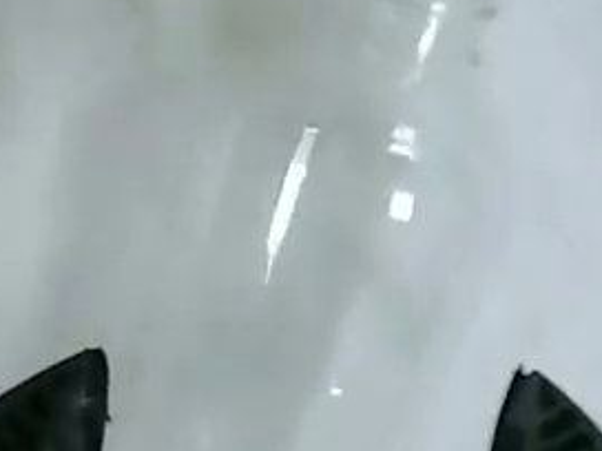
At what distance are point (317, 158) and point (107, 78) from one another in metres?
0.035

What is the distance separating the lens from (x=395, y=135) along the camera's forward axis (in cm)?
15.8

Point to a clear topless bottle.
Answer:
(339, 193)

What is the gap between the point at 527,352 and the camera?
0.569 ft

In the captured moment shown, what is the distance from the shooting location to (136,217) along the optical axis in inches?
6.35

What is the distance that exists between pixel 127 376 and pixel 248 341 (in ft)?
0.074

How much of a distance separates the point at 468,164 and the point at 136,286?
57mm

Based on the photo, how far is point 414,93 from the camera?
15.6cm

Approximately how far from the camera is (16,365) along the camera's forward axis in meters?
0.171

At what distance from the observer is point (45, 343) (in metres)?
0.170

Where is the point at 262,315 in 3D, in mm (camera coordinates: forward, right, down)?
(169, -6, 15)

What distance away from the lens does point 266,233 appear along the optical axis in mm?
163

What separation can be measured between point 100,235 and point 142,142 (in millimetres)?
18

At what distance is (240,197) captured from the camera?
0.161 meters

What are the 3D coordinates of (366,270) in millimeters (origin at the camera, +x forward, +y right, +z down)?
(167, 11, 8)
